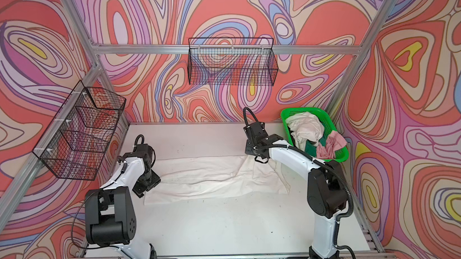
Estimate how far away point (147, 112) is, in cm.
122.1
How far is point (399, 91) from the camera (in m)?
0.752
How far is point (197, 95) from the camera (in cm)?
113.9
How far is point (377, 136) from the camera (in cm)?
85.2
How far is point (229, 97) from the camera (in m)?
1.160
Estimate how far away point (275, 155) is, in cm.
67.5
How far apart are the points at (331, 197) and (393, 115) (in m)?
0.501
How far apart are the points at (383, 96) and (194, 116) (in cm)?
91.7
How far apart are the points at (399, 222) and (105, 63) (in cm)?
140.2
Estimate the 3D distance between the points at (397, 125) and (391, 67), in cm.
23.3
